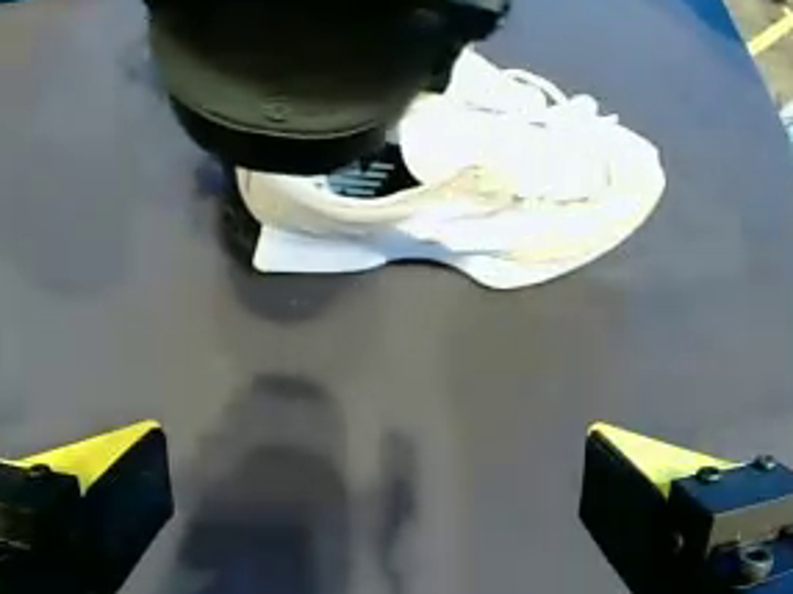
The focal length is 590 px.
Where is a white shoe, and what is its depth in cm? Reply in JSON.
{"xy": [511, 181], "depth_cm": 29.7}
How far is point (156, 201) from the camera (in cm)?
37.2
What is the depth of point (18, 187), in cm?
35.9
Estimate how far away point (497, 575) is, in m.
0.30
